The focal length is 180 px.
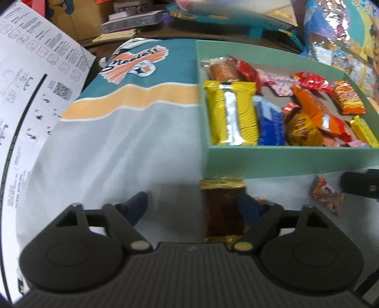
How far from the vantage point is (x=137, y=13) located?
1.471 feet

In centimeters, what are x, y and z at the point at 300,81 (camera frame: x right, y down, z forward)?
(21.3, -13.6, 27.6)

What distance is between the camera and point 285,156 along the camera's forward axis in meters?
0.148

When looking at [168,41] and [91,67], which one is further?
[91,67]

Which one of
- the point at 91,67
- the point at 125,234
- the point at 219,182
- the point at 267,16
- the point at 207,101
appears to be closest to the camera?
the point at 125,234

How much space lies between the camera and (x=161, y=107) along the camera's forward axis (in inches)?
9.32

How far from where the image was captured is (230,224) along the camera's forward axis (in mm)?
155

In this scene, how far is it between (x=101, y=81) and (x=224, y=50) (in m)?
0.241

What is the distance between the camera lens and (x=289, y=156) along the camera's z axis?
0.147 m

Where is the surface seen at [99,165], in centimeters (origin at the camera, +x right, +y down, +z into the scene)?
(-10.7, 1.5, 18.6)

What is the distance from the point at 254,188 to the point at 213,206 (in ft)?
0.160

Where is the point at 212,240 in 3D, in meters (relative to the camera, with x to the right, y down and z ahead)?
(0.020, 0.081, 0.147)

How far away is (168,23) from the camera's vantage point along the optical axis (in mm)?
476

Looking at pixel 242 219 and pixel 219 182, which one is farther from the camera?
pixel 219 182

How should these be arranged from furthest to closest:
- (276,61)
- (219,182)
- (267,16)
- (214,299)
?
(267,16)
(276,61)
(219,182)
(214,299)

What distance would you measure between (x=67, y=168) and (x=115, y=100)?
12.9 centimetres

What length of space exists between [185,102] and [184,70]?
0.097 metres

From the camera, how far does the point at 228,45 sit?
0.274 meters

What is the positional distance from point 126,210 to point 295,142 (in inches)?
7.47

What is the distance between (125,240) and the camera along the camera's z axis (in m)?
0.063

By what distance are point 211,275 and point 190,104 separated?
22.7 centimetres

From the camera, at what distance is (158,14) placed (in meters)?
0.403

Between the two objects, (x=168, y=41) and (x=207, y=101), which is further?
(x=168, y=41)
